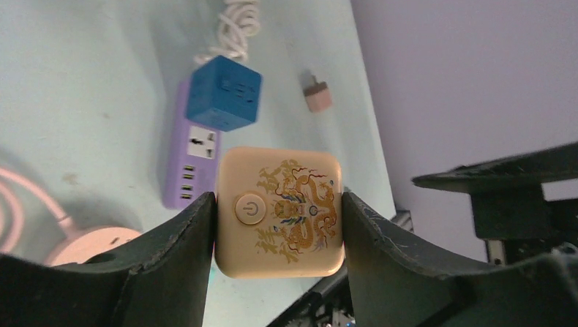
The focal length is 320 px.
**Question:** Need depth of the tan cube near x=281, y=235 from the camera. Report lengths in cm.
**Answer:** 13.1cm

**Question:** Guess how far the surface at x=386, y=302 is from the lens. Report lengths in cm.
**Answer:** 7.9cm

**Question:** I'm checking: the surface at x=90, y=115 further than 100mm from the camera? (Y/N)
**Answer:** Y

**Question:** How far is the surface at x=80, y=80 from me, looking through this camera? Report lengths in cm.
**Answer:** 30.4cm

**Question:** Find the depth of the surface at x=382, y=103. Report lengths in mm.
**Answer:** 768mm

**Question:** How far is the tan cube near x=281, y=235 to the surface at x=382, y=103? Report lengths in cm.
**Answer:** 69.9cm

